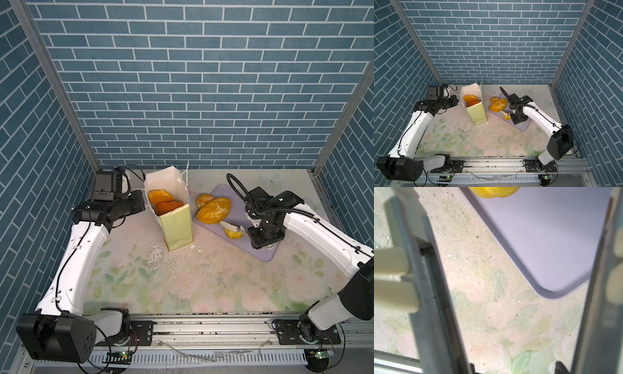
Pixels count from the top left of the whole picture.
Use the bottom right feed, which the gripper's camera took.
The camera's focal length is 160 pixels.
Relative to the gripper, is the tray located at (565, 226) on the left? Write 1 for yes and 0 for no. 0
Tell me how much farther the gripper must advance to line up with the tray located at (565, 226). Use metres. 0.148
